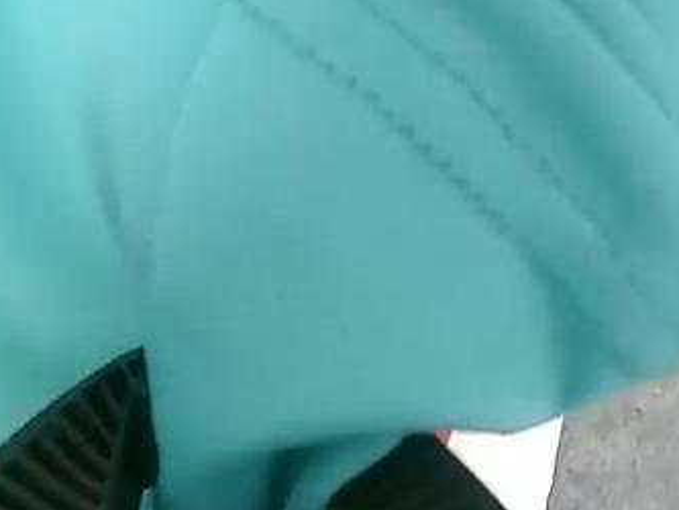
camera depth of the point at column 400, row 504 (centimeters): 10
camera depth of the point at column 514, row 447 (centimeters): 25
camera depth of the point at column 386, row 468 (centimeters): 11
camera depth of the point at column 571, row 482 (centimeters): 27
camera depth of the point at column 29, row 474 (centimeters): 10
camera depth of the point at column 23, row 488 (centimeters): 10
